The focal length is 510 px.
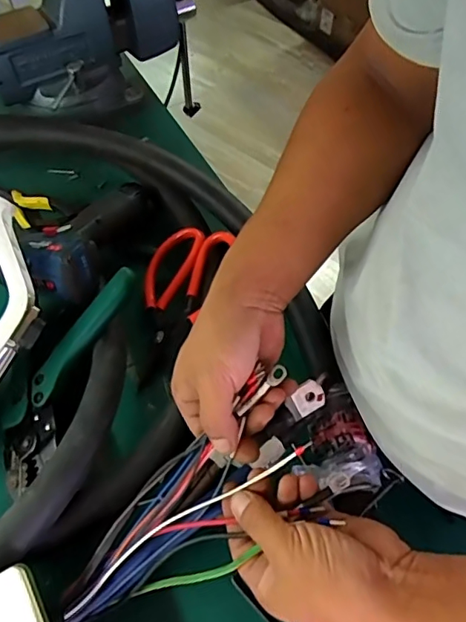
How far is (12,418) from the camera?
46.9cm

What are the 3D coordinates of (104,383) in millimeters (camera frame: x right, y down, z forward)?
(-112, 62, 452)

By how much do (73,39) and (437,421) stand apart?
643mm

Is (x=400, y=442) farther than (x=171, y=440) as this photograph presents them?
No

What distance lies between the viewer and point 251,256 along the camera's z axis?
0.368m

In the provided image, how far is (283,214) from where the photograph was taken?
0.371 meters

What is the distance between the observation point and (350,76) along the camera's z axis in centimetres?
36.5

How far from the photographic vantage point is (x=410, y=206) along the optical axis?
31.7cm

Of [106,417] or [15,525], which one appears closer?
[15,525]

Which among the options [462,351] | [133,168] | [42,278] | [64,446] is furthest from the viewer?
[133,168]

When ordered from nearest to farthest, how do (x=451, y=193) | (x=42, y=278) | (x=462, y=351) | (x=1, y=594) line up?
(x=451, y=193)
(x=462, y=351)
(x=1, y=594)
(x=42, y=278)

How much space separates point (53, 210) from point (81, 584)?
1.363ft

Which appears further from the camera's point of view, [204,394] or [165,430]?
[165,430]

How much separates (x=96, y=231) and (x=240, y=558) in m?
0.346

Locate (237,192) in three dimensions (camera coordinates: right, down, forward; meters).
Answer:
(0.018, -0.426, 1.827)

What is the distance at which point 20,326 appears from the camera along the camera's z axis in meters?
0.452

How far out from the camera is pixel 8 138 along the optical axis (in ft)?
2.086

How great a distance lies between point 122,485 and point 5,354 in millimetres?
151

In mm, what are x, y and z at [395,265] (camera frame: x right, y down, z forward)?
(106, -30, 332)

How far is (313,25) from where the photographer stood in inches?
95.46

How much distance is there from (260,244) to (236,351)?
3.11 inches

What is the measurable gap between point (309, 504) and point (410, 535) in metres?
0.157

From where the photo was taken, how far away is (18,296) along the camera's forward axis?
450 millimetres
